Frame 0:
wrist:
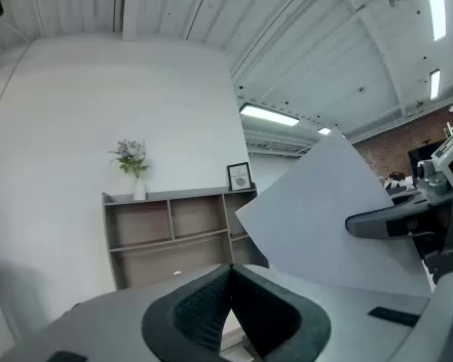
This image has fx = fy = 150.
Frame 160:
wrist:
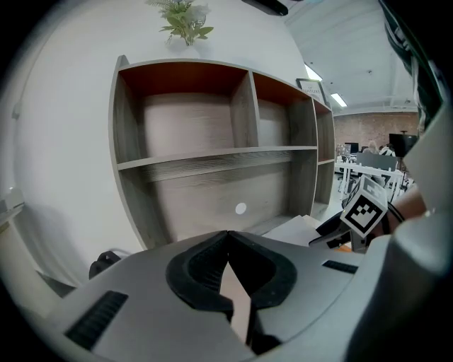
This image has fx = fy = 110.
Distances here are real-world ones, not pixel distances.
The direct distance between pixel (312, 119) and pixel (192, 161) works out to 50.3 centimeters.
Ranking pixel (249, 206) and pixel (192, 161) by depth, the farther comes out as pixel (249, 206).
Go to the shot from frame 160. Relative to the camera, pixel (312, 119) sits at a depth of 34.5 centimeters.
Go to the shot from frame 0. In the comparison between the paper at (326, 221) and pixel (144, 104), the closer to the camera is the paper at (326, 221).
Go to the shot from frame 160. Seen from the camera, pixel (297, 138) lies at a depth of 43.7 centimeters.
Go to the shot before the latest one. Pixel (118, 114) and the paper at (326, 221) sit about 122.3 centimeters from each other.
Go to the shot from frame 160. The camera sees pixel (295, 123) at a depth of 42.5 centimeters.
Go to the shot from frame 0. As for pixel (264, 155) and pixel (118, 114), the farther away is pixel (264, 155).
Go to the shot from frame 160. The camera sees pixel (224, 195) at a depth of 39.1 centimeters.
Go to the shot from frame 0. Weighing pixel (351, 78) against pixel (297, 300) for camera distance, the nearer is pixel (297, 300).
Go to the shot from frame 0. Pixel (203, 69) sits 134.2 centimeters from the camera.
